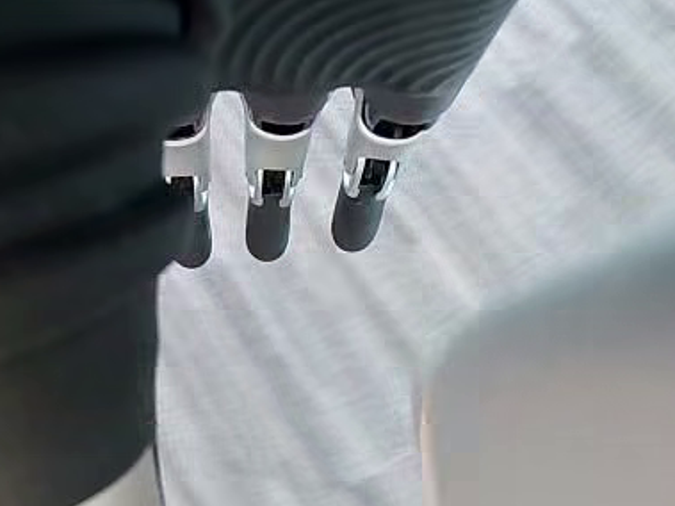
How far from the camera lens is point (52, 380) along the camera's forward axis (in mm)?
54

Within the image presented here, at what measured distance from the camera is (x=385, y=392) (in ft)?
1.834

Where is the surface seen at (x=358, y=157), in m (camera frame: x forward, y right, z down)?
(0.157, 0.006, -0.026)

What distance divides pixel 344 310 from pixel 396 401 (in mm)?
108

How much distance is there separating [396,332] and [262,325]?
0.493 ft

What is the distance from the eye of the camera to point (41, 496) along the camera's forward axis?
0.170 ft

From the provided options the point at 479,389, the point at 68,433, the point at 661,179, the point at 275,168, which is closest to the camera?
the point at 68,433

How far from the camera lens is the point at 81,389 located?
0.057 metres

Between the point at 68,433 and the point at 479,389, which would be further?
the point at 479,389

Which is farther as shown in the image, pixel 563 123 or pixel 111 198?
pixel 563 123

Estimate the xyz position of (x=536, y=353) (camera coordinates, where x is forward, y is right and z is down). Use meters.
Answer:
(0.210, 0.072, 0.038)

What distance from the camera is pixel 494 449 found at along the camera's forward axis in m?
0.204

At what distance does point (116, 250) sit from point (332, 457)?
548 millimetres

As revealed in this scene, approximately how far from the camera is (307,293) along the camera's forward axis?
601mm

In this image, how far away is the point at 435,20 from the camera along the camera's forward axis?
0.089 metres

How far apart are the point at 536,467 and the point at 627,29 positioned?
1.617 ft

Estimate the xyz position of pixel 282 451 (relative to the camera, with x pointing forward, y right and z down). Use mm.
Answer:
(575, -59, 221)

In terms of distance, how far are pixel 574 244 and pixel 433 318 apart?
13.8 cm

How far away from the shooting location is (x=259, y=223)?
192 millimetres

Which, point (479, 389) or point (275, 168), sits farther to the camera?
point (479, 389)

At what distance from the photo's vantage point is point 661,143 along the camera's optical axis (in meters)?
0.535

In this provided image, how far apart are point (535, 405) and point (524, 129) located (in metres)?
0.415

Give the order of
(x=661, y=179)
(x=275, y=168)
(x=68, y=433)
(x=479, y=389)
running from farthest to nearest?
1. (x=661, y=179)
2. (x=479, y=389)
3. (x=275, y=168)
4. (x=68, y=433)
